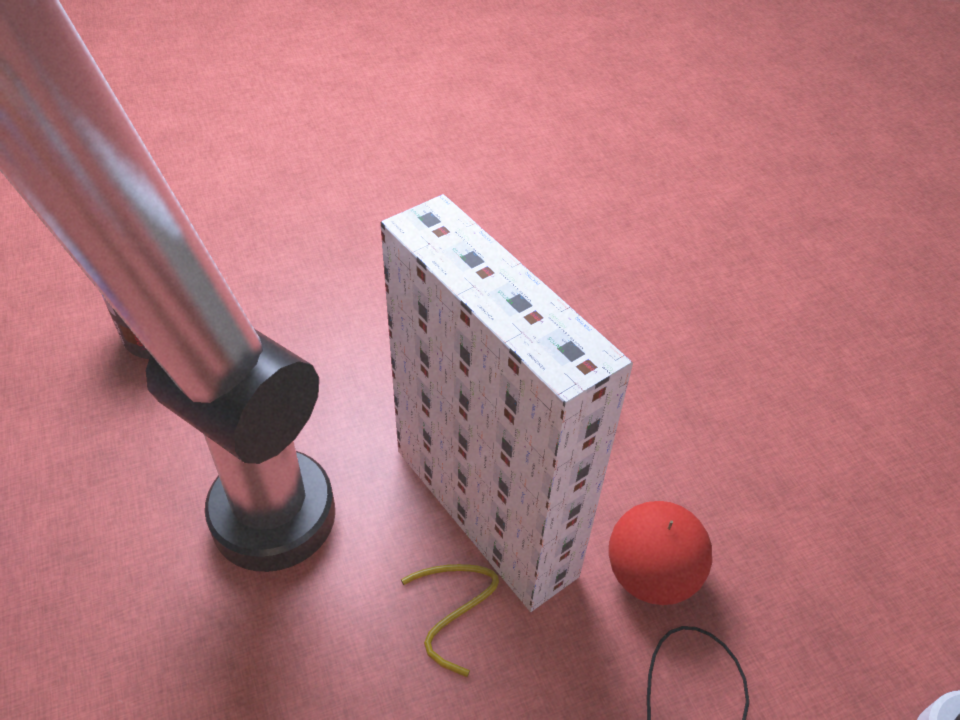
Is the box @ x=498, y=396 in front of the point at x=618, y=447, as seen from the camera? Yes.
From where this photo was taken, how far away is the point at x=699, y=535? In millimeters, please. 679 millimeters.
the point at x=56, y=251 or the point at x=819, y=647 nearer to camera The point at x=819, y=647.
